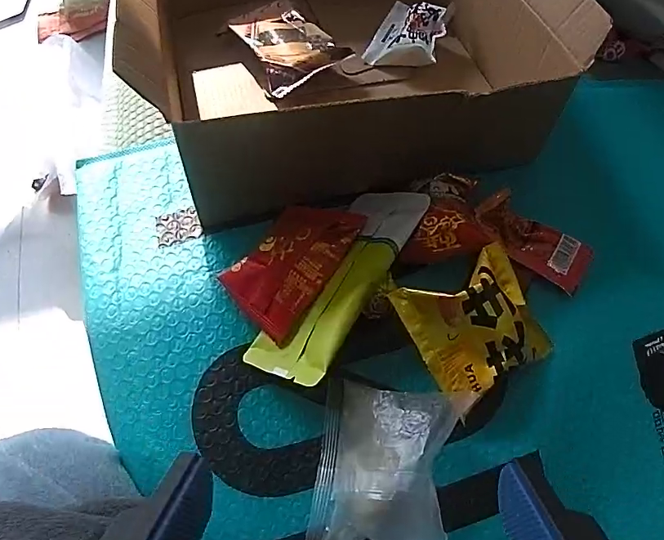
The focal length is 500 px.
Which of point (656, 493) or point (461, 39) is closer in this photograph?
point (656, 493)

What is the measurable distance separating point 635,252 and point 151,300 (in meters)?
0.310

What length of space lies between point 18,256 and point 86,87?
30.9cm

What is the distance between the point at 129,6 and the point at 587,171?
31.5cm

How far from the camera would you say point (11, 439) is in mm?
198

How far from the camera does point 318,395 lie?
25.0 centimetres

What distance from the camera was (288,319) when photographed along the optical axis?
0.246m

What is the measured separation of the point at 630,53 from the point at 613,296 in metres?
0.296

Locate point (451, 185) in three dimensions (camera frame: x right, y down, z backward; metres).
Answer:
(0.068, -0.049, -0.281)

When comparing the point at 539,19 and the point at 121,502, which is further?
the point at 539,19

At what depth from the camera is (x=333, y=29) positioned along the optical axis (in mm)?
376

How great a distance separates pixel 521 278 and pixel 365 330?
0.317 ft

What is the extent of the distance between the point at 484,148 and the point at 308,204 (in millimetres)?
113

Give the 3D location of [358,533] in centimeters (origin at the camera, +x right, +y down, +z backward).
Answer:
(1.2, 12.5, -21.5)

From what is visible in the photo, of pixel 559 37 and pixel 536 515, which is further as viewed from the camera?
pixel 559 37

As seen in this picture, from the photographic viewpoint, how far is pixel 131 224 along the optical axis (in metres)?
0.288

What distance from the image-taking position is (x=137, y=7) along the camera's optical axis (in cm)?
23.1

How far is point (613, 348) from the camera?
0.266 m

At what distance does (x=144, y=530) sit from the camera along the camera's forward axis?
0.256ft

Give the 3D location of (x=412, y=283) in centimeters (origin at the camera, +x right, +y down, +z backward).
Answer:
(4.5, 0.8, -28.0)

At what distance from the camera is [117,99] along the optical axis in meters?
0.345

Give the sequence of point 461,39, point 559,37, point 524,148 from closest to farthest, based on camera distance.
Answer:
1. point 559,37
2. point 524,148
3. point 461,39

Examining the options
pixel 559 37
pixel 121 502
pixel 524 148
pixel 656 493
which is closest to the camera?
pixel 121 502
